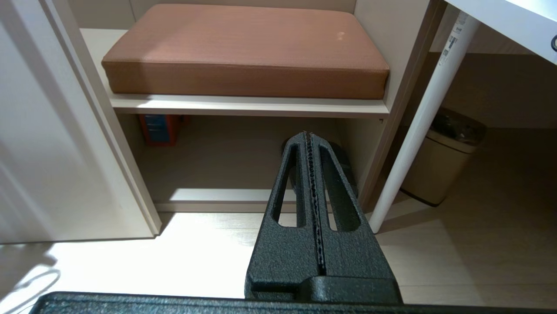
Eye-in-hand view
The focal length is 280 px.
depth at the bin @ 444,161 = 34.6 inches
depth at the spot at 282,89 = 27.4 inches
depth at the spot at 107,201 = 29.1 inches
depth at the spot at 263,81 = 26.8 inches
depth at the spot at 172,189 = 37.0 inches
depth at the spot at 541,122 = 54.0 inches
